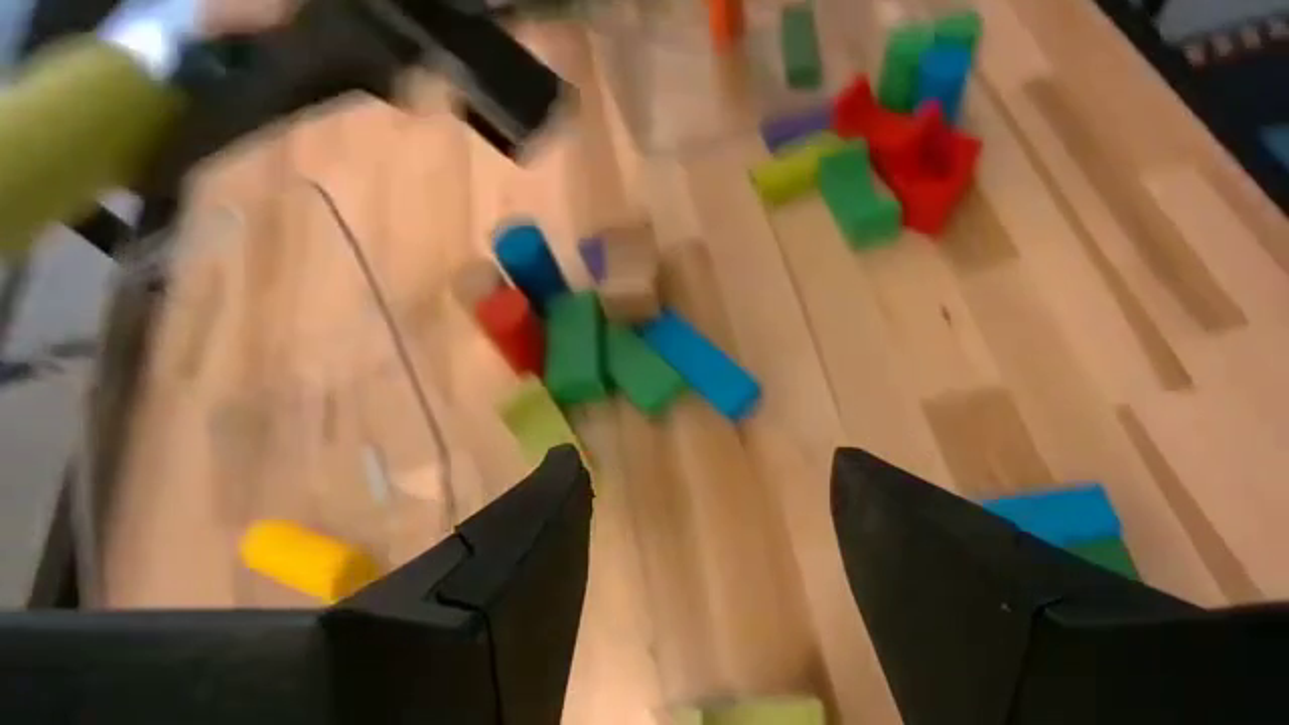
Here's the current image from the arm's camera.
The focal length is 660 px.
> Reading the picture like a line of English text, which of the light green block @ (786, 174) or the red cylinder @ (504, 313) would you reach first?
the red cylinder
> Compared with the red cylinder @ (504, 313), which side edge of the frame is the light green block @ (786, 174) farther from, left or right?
left
